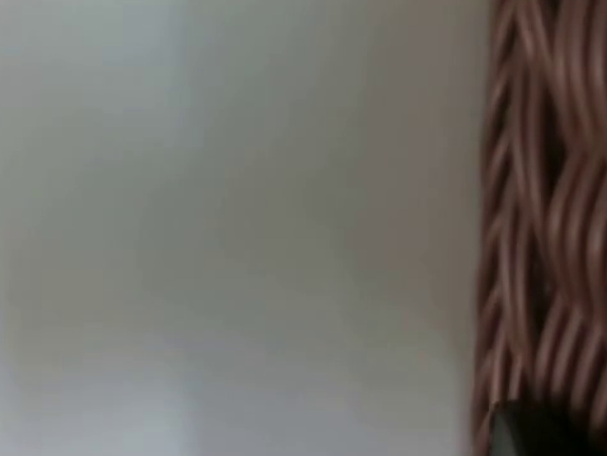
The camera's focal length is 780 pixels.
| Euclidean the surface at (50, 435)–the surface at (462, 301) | 76 millimetres |
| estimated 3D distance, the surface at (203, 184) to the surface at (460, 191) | 46 millimetres |
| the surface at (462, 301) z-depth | 145 millimetres |
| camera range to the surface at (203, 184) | 126 millimetres |
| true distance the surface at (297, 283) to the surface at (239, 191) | 20 millimetres |
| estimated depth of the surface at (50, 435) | 125 millimetres |
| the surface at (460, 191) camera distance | 141 millimetres |
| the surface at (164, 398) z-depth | 132 millimetres |
